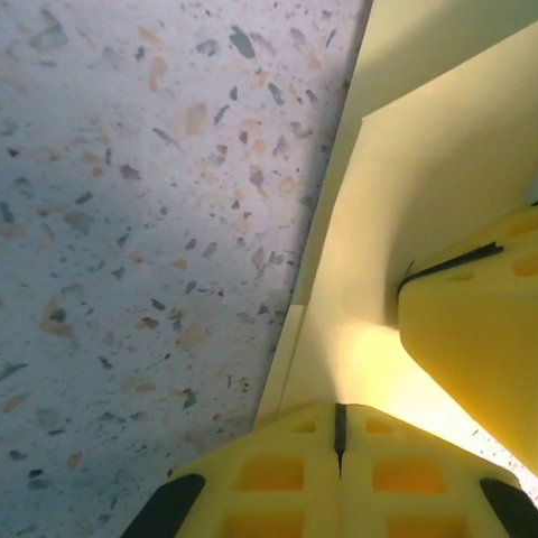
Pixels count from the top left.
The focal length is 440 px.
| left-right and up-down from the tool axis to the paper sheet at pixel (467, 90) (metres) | right by 0.03, then up by 0.06 |
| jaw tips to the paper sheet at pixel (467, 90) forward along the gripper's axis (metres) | 0.04 |
